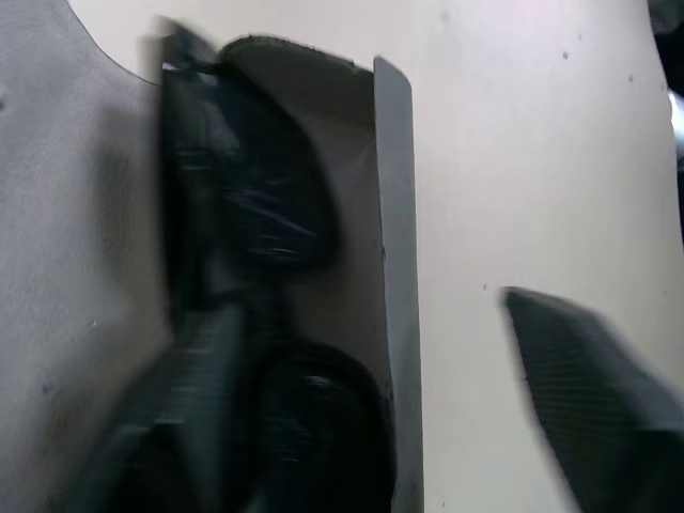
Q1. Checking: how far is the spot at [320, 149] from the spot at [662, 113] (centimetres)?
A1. Roughly 18.7 cm

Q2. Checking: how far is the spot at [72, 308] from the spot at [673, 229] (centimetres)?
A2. Roughly 23.2 cm

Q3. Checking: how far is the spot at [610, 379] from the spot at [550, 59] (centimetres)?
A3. Roughly 17.5 cm

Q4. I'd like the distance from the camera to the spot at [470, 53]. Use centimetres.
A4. Roughly 17.4 cm

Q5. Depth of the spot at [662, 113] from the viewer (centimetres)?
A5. Roughly 20.5 cm

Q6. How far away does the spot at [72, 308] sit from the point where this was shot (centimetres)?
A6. Roughly 10.4 cm

